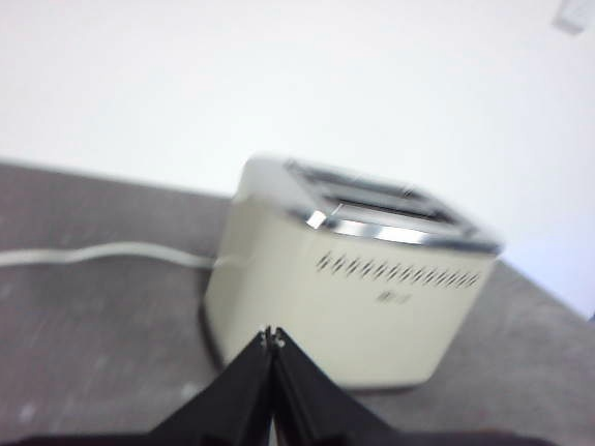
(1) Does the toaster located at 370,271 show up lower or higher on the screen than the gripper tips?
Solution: Higher.
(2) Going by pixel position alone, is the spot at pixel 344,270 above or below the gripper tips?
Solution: Above.
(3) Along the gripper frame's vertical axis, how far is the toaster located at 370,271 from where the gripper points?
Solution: 8.0 cm down.
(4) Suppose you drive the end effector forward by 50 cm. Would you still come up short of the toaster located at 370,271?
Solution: No.
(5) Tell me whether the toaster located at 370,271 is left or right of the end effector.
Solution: right
